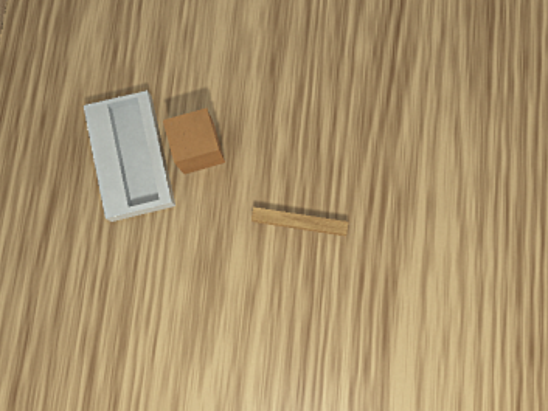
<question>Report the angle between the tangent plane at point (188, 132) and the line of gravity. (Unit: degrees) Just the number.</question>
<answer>90</answer>
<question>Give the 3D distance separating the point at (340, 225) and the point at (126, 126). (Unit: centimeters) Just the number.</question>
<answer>27.0</answer>
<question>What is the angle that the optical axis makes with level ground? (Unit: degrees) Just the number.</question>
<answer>78</answer>
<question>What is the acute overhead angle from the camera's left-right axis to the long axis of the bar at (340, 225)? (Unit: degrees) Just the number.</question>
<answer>10</answer>
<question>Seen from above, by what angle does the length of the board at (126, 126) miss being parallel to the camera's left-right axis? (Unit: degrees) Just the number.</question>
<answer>76</answer>
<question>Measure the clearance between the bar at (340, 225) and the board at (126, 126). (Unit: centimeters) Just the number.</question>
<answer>8.8</answer>
